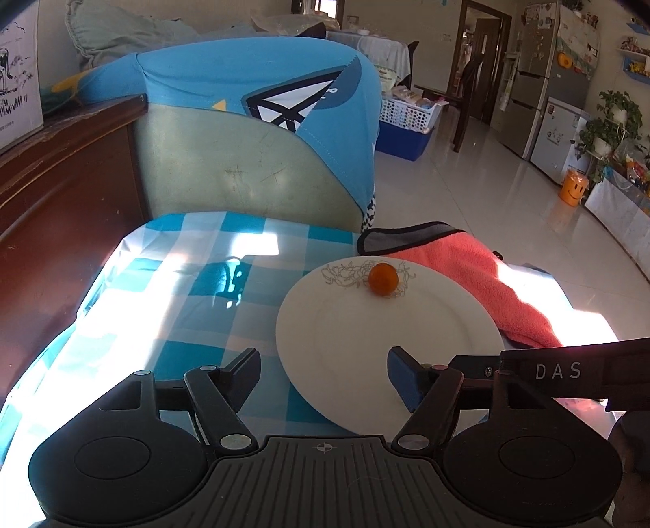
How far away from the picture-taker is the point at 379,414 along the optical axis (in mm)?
193

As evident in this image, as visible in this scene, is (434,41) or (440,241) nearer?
(440,241)

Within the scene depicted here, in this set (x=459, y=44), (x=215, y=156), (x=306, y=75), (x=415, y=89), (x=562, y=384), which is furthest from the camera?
(x=459, y=44)

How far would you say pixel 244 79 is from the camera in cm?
27.3

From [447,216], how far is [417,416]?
1240 mm

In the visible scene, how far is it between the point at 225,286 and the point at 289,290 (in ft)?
0.21

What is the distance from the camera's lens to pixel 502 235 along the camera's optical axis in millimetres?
1131

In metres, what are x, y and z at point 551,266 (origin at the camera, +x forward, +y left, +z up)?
(1.025, -0.952, 0.060)

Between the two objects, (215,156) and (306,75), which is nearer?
(306,75)

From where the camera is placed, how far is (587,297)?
917mm

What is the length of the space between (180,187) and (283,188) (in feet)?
0.48

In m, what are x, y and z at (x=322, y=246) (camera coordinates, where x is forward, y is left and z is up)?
(0.360, 0.005, 0.040)

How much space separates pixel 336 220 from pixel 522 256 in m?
1.02

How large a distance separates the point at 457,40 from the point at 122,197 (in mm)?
5012

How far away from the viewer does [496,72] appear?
3144mm

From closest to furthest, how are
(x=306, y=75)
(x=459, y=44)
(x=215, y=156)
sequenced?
1. (x=306, y=75)
2. (x=215, y=156)
3. (x=459, y=44)

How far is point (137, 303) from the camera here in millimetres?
264

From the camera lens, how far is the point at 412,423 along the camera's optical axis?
68 mm

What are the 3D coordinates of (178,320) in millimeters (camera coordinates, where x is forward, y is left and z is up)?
(253, 135, -37)

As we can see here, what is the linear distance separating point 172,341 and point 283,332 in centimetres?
9.9

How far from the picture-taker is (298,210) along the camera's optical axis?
1.254 ft

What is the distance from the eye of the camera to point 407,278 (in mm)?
312

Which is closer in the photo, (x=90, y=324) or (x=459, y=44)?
(x=90, y=324)
